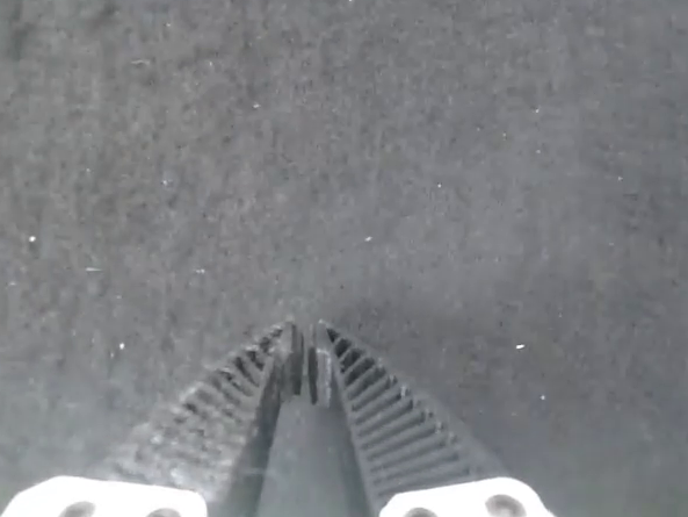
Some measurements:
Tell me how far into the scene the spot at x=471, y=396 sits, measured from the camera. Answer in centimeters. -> Depth: 14 centimeters.
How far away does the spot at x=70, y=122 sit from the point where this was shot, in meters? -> I'd say 0.14 meters.
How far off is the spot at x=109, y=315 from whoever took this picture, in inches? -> Looks like 5 inches.
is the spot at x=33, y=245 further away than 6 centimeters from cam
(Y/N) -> Y
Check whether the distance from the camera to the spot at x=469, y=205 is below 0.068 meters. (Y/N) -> N
